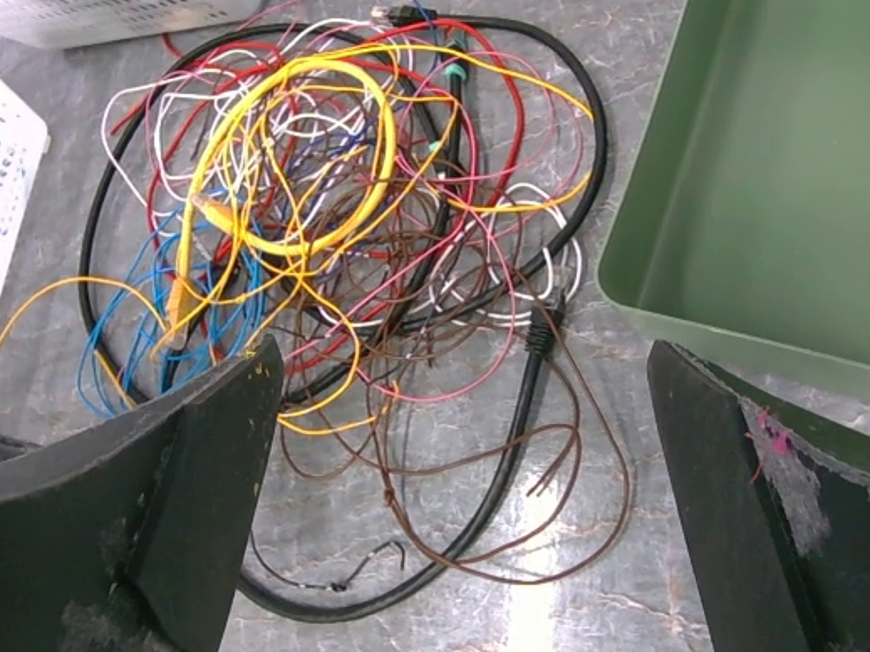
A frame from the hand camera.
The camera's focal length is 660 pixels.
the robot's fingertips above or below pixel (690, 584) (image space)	Above.
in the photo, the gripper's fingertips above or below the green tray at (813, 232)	Below.
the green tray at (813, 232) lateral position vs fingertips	14.7 cm right.
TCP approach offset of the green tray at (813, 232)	10.8 cm.
